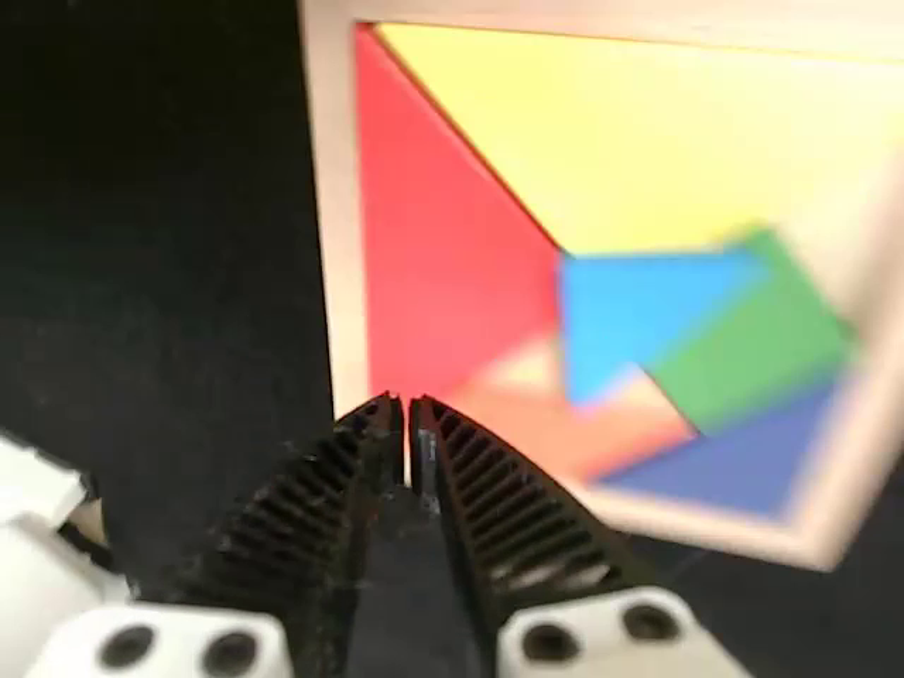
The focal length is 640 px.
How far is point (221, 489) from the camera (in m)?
0.196
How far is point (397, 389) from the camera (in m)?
0.152
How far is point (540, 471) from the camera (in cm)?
10.6
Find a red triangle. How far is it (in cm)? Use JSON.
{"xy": [438, 269], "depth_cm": 13.3}
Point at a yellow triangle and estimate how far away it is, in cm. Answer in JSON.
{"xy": [636, 141], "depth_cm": 11.5}
